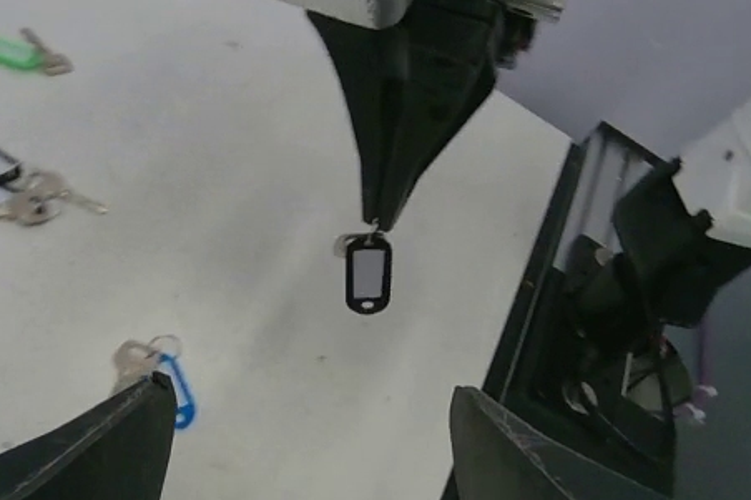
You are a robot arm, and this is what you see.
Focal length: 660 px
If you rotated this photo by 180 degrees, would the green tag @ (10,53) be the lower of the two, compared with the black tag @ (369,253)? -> yes
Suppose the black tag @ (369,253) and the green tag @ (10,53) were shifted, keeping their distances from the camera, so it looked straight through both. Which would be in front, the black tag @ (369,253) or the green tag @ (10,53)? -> the black tag
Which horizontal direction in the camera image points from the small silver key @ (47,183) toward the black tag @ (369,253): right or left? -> right
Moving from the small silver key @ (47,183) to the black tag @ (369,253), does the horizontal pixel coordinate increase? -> yes
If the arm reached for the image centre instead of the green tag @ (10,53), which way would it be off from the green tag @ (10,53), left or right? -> right
